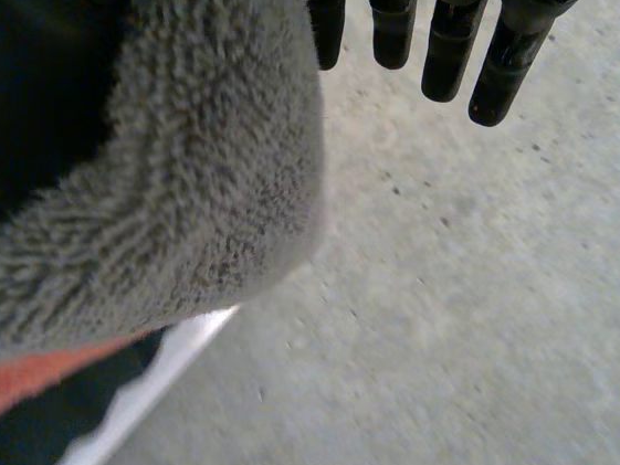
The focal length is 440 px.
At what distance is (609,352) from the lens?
55.9 centimetres

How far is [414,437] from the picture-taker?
595 millimetres

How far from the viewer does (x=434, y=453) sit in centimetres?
59.5

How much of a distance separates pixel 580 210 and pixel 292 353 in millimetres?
414

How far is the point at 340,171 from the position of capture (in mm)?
562

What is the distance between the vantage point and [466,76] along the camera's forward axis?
0.53 m

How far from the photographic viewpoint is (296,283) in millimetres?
583

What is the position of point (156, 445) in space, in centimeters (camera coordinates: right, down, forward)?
(-22.3, 30.9, 63.2)

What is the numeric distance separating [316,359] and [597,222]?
1.310ft

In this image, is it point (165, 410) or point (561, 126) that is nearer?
point (561, 126)

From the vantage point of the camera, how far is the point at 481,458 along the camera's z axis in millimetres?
590

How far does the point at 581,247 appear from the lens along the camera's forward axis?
0.55m

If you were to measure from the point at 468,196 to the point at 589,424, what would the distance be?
340mm

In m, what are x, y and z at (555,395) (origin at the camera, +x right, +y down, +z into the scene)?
(0.320, 0.213, 0.571)

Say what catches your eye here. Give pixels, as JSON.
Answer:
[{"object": "grey cloth", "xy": [179, 181]}]

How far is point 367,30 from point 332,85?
0.264 feet
